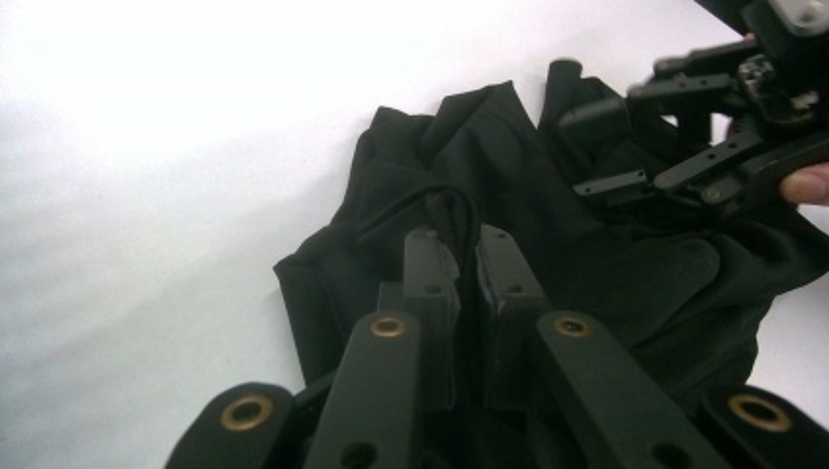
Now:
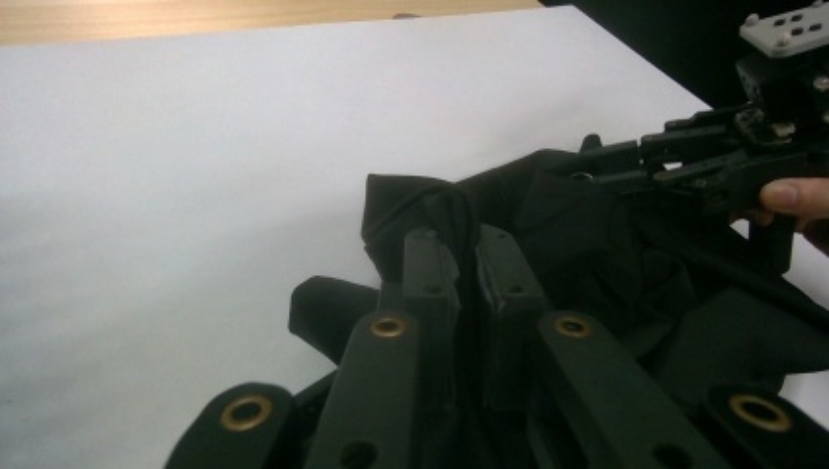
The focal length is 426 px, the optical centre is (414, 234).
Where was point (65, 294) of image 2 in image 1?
[44, 201]
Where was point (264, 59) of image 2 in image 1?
out of view
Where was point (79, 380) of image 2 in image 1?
[64, 279]
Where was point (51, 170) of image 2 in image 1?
[20, 81]
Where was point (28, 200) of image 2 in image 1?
out of view
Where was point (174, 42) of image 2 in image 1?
out of view
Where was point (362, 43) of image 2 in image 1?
out of view
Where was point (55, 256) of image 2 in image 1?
[32, 165]
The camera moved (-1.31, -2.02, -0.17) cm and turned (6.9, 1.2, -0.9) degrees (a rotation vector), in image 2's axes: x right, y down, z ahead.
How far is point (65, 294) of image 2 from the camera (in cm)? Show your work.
Match in image 1: (44, 201)
Lens distortion: small
With the camera's turn undone = (44, 201) rotated by (-6.9, -1.2, 0.9) degrees = (29, 246)
Disparity in y = 246 - 294 = -48 px
Pixels from centre = 246 - 234 = 12 px
Depth = (focal length * move down - pixels from centre * move ahead) / disparity = (426 * (-2.02) - 12 * (-0.17)) / (-48) = (-860.52 - (-2.04)) / (-48) = -858.48 / (-48) = 17.9 cm
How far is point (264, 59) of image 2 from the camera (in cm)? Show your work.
Match in image 1: out of view, so can't triangulate
Depth: about 30.4 cm
